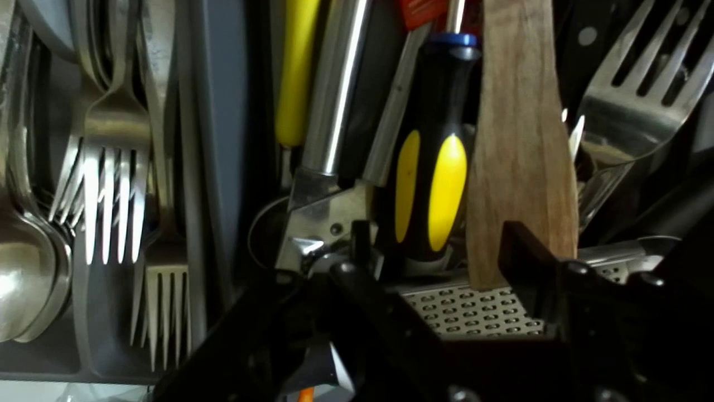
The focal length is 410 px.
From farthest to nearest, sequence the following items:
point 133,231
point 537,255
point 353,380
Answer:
point 133,231 > point 537,255 > point 353,380

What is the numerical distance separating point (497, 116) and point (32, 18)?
0.604 feet

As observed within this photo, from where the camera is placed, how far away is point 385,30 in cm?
17.3

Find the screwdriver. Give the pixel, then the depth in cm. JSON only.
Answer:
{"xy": [447, 186], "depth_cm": 16.7}

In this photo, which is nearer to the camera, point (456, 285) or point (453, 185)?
point (453, 185)

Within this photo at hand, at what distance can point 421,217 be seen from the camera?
6.72 inches

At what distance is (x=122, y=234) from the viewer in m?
0.191

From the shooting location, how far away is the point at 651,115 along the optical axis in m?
0.174

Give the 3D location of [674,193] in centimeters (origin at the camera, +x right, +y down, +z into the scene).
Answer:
(15.7, -0.5, 20.4)

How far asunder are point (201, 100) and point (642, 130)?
7.28 inches

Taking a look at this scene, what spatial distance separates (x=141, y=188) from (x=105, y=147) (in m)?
0.023

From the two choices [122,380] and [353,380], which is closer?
[353,380]

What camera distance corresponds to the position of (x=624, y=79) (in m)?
0.177

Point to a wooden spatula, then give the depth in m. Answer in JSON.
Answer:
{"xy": [519, 140], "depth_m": 0.170}

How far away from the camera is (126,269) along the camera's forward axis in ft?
0.702

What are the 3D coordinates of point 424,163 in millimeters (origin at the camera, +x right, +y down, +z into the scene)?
(26, -16, 164)

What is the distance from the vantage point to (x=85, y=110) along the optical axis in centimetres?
18.4

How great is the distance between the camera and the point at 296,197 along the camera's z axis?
181 mm

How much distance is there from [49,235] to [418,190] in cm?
17.7
